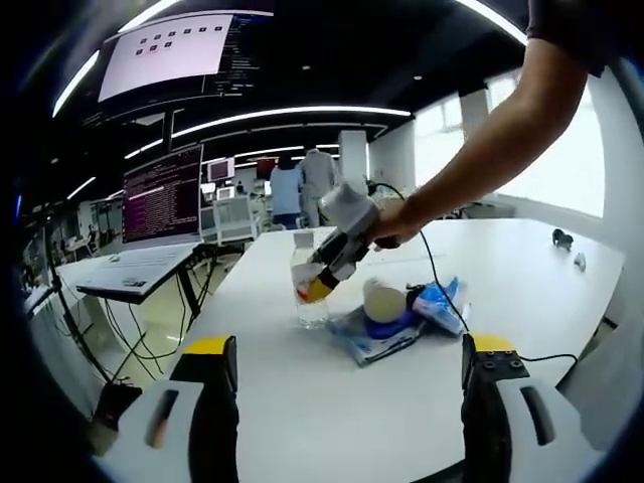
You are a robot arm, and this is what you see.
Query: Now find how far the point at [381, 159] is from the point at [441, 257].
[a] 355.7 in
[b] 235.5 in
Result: [b]
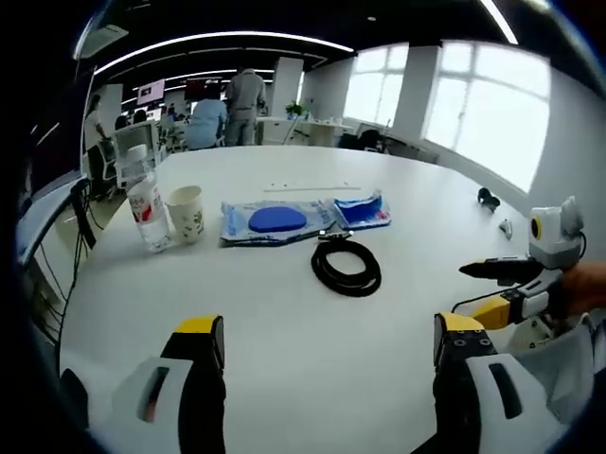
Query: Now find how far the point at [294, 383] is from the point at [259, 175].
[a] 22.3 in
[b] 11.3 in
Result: [a]
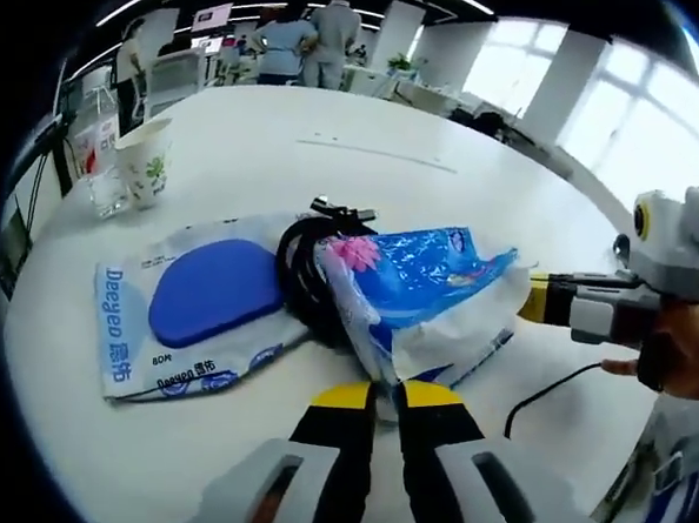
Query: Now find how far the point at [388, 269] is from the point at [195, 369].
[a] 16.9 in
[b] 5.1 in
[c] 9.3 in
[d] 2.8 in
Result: [b]
